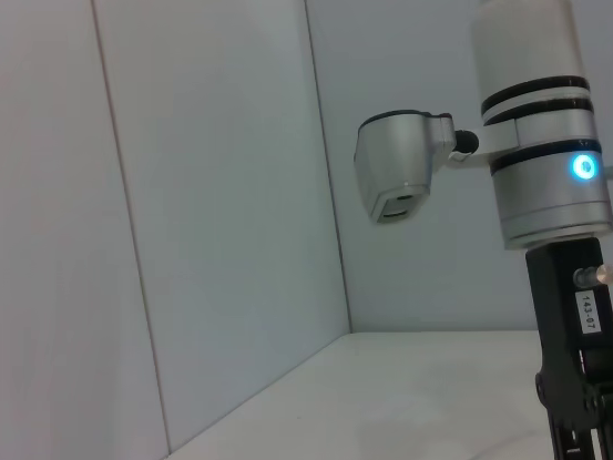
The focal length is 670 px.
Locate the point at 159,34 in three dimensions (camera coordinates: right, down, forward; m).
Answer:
(-0.133, -0.176, 0.617)

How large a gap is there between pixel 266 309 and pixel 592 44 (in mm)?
450

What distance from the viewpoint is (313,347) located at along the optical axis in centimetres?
81.2

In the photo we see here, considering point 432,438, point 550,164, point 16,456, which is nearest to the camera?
point 550,164

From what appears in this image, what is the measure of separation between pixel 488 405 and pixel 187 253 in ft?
0.995

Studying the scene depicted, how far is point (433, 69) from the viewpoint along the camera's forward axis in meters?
0.808

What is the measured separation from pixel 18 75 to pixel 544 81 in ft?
1.167

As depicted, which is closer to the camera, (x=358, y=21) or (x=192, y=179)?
(x=192, y=179)

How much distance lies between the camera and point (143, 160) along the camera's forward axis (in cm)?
58.6

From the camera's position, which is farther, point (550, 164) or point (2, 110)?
point (2, 110)

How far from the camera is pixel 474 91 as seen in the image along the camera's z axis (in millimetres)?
793

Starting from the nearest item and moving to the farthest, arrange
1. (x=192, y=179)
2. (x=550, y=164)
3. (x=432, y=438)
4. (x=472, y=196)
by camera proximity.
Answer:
1. (x=550, y=164)
2. (x=432, y=438)
3. (x=192, y=179)
4. (x=472, y=196)

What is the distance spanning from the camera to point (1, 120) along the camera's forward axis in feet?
1.547

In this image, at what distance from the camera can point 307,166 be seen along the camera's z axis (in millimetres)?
838

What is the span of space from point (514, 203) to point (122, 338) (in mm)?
332

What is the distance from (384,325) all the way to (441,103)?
0.967ft

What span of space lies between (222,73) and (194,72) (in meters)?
0.045

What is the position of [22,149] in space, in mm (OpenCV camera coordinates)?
(-201, -57, 483)

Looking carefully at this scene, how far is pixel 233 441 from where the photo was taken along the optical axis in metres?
0.597

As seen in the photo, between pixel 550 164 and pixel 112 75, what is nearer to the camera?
pixel 550 164

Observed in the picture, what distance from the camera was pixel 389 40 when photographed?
82.4cm

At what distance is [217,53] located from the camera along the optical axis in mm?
693

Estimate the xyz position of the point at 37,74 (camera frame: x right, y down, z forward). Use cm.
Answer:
(-19.6, -11.3, 49.9)
